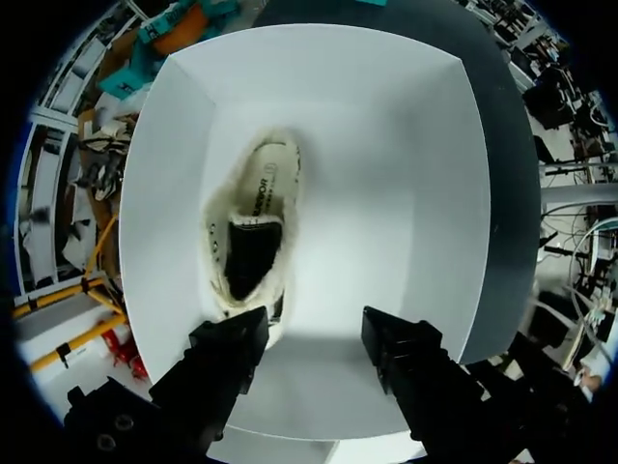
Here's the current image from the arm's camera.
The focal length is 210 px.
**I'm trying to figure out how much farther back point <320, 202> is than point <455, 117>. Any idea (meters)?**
0.109 meters.

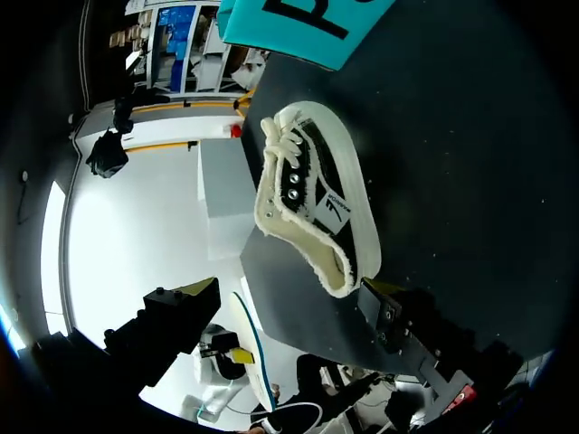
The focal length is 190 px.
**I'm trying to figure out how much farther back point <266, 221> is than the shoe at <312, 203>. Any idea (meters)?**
0.052 meters.

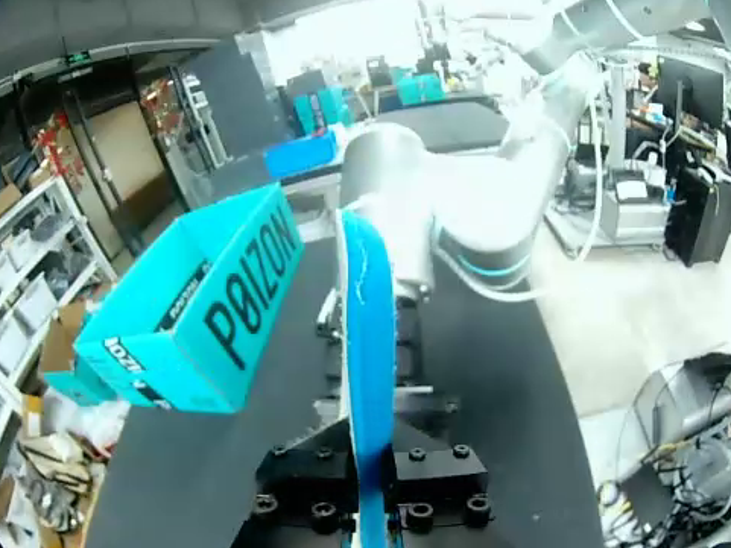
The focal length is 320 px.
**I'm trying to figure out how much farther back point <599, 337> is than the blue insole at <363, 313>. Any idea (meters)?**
1.010 meters.

